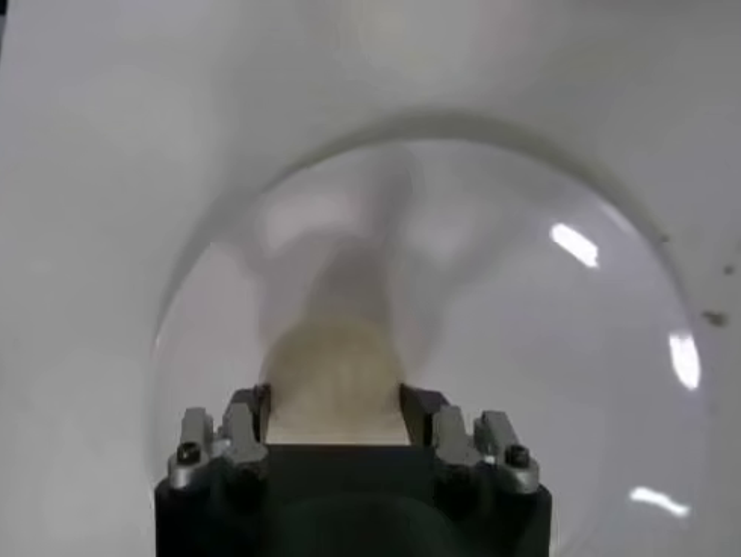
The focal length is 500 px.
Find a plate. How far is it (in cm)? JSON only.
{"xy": [436, 236], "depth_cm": 28.7}
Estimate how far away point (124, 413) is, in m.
0.297
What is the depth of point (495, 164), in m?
0.279
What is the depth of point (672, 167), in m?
0.293
